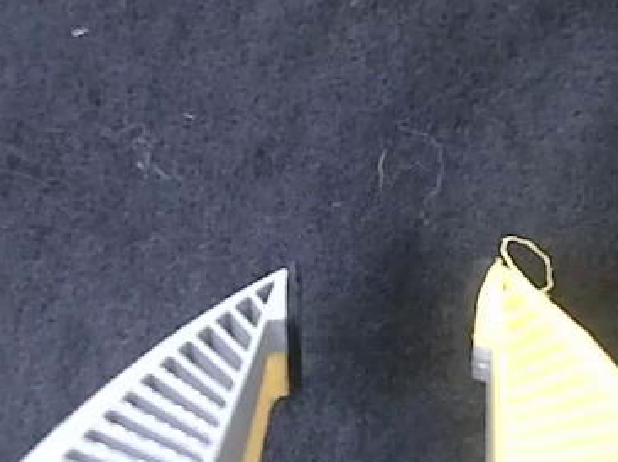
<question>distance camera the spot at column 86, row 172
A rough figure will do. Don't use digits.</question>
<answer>One hundred fifty millimetres</answer>
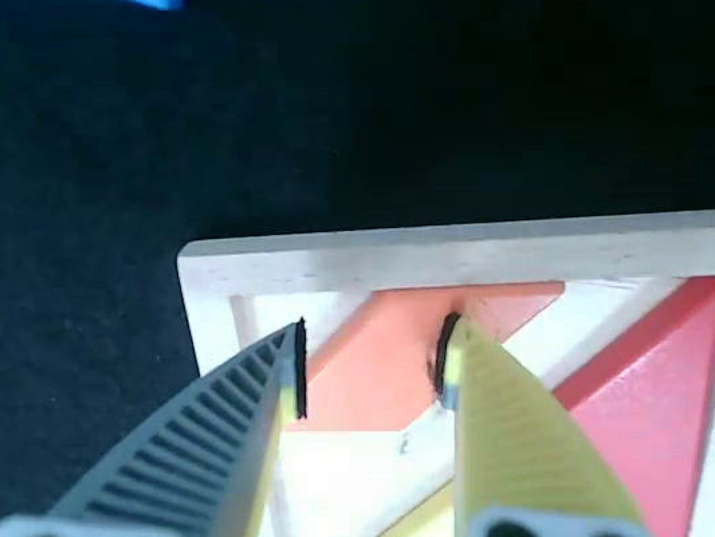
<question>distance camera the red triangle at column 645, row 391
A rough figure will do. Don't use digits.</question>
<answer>One hundred thirty millimetres</answer>
